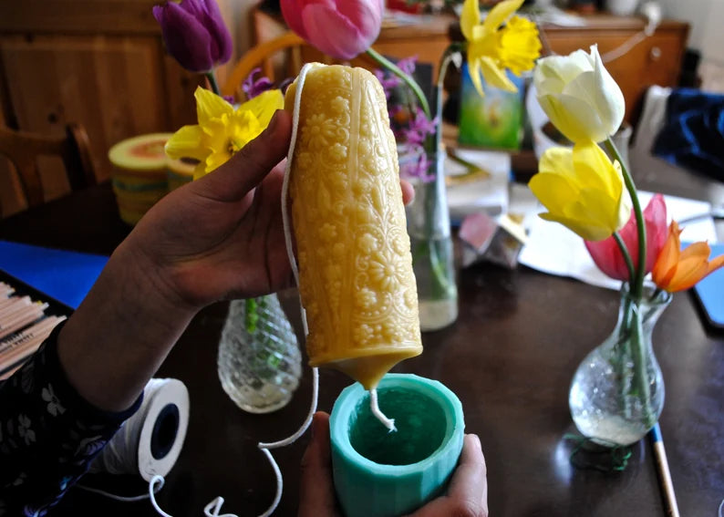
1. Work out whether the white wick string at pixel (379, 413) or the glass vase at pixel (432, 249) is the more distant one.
The glass vase
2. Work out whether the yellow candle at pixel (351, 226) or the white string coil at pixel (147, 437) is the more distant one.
The white string coil
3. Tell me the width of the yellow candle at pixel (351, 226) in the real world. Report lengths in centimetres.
About 5.2 cm
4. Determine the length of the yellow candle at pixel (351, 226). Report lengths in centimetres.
About 15.8 cm
